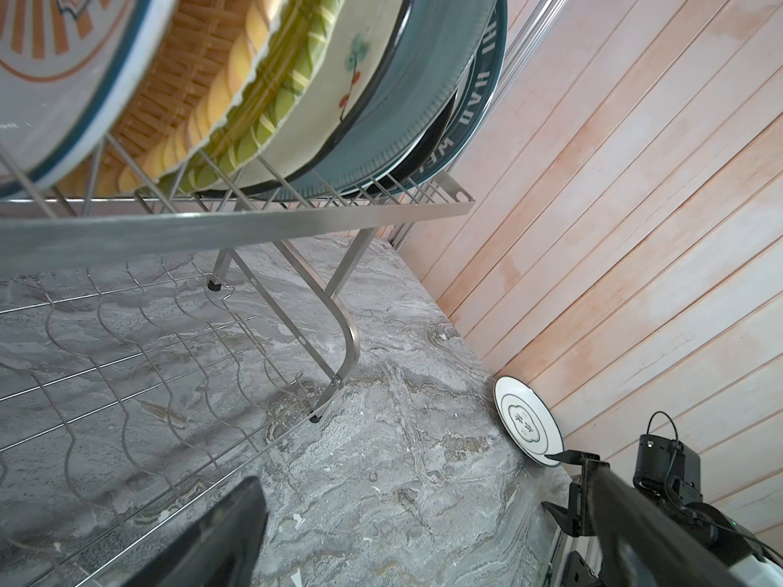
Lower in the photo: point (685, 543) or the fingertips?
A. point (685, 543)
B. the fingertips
A.
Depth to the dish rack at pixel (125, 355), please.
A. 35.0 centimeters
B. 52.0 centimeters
A.
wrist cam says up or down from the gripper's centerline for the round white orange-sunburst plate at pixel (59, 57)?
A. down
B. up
B.
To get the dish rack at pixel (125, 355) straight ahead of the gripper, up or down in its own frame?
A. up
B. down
B.
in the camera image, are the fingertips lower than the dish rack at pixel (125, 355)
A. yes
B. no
A.
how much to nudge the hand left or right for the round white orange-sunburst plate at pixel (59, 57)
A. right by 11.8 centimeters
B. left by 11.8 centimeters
B.
